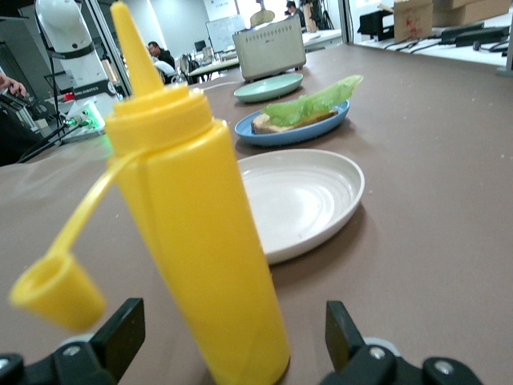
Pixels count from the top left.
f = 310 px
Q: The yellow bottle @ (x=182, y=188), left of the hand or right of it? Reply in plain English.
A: With the gripper as reference, the yellow bottle @ (x=182, y=188) sits to the left.
